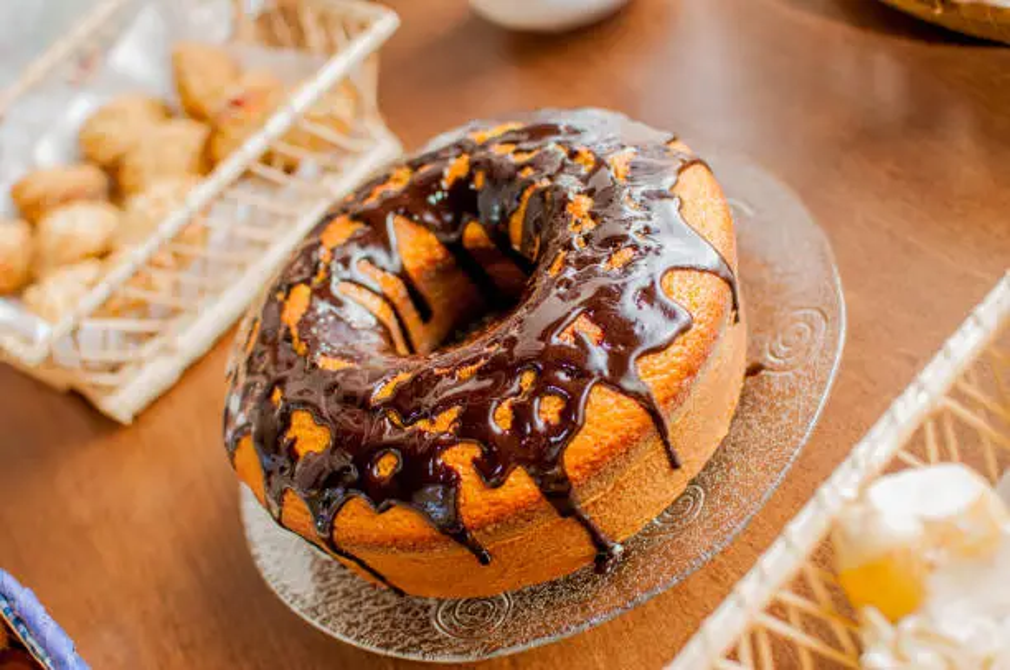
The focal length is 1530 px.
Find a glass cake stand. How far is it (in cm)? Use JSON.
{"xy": [682, 527], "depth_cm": 60.1}
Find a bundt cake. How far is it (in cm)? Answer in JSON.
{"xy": [497, 357], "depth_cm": 58.6}
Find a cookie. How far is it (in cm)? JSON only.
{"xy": [58, 188], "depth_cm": 87.1}
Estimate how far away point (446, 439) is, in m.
0.576
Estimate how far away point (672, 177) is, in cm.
63.4
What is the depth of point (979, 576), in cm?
44.2
